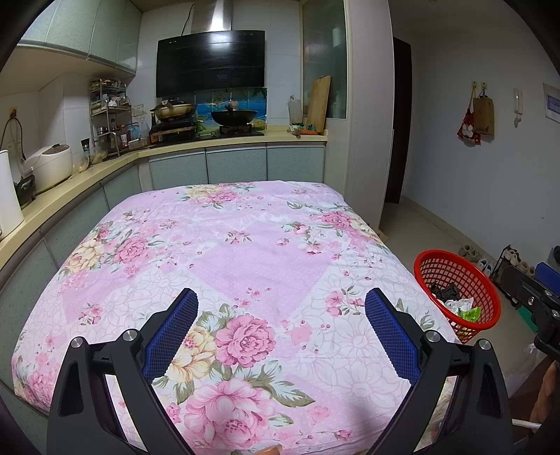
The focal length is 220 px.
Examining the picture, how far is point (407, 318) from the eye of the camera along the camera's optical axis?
7.6 cm

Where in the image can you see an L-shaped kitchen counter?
(63,196)

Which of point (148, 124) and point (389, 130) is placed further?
point (148, 124)

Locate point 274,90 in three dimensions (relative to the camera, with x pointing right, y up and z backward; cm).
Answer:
(-4.1, 116.7, -150.5)

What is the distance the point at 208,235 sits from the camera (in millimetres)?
387

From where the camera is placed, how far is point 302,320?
0.746 ft

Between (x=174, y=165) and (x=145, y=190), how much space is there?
25.8cm

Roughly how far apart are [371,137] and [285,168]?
1.835 feet

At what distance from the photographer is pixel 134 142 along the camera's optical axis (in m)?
1.168

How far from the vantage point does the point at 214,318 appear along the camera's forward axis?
0.750ft

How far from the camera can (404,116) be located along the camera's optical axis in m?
1.859

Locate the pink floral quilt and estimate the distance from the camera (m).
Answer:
(228, 266), 0.314 m

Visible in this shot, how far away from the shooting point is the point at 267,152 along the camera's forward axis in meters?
1.231

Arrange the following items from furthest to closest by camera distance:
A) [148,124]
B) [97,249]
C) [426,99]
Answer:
[426,99] > [148,124] > [97,249]

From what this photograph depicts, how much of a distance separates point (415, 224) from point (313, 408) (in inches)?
87.37

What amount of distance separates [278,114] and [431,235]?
5.826 feet

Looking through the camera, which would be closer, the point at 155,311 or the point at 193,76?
the point at 155,311

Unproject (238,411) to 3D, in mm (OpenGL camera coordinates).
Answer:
(-35, -152, -134)

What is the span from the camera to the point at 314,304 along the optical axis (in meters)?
0.248

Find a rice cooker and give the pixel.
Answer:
(49, 168)
